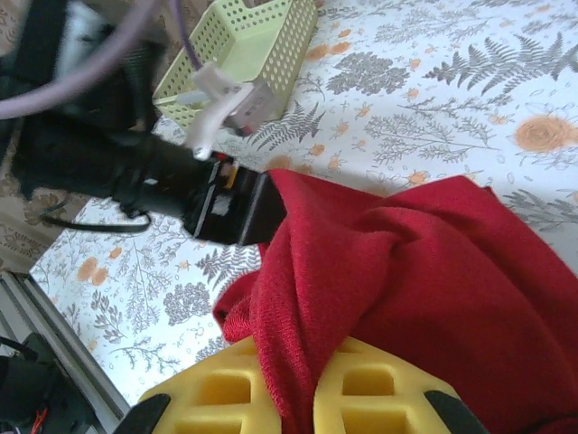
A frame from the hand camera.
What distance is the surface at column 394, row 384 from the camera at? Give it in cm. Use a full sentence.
The surface at column 394, row 384 has a depth from the camera of 6.6 centimeters.

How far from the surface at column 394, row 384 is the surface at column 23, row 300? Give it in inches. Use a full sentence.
Going straight from the surface at column 23, row 300 to the surface at column 394, row 384 covers 26.5 inches.

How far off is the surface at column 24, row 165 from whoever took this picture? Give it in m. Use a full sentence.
The surface at column 24, row 165 appears at a camera distance of 0.201 meters.

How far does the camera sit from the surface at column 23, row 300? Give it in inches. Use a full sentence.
The surface at column 23, row 300 sits 22.0 inches from the camera.

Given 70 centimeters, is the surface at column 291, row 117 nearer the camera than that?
yep

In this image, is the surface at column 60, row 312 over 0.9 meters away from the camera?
nope

